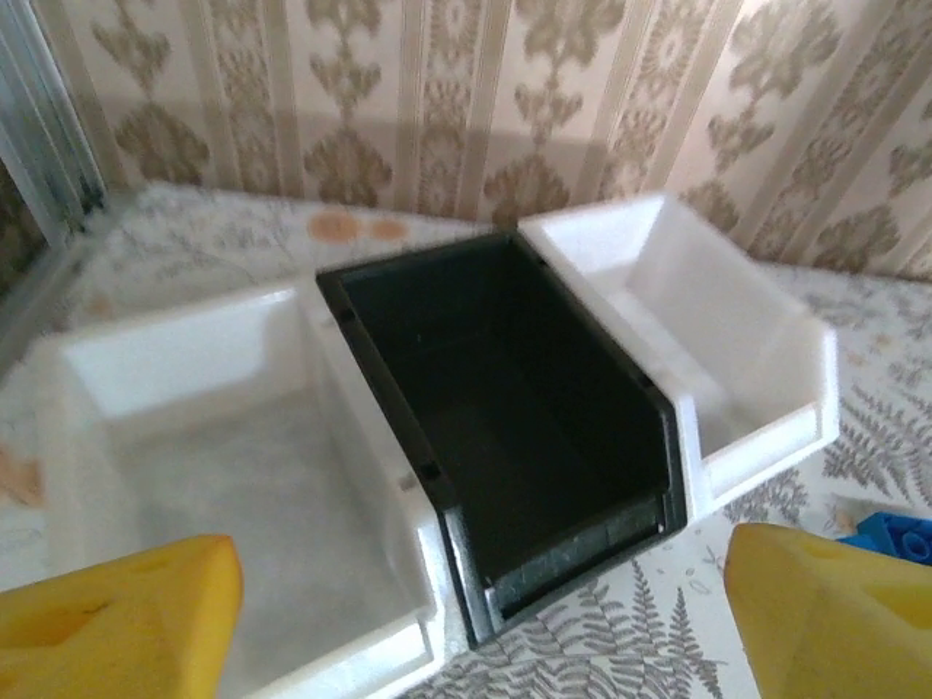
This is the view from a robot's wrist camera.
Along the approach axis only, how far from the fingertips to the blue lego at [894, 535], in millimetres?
roughly 155 mm
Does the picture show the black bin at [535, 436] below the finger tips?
no
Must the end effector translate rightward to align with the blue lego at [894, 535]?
yes
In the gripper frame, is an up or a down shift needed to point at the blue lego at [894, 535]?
down
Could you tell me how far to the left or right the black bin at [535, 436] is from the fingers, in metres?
right: 0.03 m
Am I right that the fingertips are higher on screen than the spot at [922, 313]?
no
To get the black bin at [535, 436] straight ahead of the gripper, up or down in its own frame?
down
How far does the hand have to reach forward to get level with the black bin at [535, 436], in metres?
roughly 0.20 m
